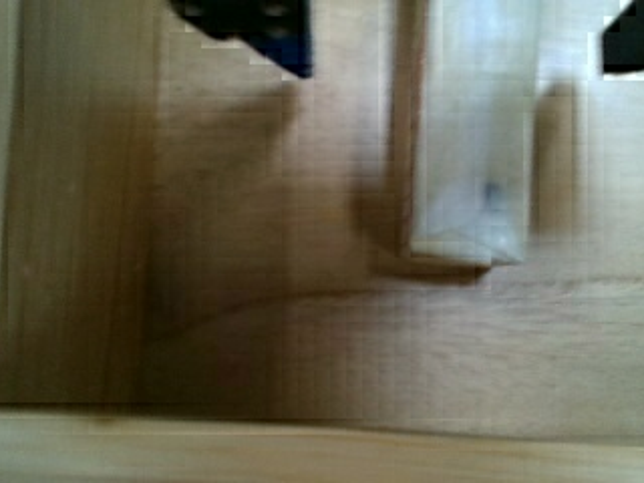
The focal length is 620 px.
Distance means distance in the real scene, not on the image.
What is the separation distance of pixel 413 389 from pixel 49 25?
137 mm

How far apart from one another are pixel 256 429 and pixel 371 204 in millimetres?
112

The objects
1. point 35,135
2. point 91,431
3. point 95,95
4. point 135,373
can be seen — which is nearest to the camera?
point 91,431

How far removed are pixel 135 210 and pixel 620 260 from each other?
0.148 metres

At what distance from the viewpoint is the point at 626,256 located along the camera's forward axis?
7.55 inches

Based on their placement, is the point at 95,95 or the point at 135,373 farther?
the point at 135,373

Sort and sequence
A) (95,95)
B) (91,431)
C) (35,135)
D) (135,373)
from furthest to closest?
(135,373)
(95,95)
(35,135)
(91,431)

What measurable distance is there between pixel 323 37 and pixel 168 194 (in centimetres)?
7.0

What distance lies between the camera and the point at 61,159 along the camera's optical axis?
13.3cm

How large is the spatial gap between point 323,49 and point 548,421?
135 millimetres

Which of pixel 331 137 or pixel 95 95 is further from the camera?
pixel 331 137

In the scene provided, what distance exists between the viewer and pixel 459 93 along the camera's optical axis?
0.543 ft

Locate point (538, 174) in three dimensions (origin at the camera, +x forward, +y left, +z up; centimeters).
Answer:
(19.5, -6.8, 2.1)

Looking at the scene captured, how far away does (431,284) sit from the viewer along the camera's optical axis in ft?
0.632

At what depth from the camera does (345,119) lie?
19.7 cm

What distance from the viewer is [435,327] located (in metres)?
0.191

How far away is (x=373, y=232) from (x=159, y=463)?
0.378 ft

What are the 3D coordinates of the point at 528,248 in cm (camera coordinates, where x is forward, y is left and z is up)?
(19.3, -6.4, -0.2)

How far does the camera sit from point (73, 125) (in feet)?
0.456

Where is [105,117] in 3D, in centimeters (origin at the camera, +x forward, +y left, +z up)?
(15.7, 5.4, 3.1)

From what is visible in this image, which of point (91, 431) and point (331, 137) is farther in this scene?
point (331, 137)

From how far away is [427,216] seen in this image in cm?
16.3

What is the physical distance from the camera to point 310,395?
0.623 ft
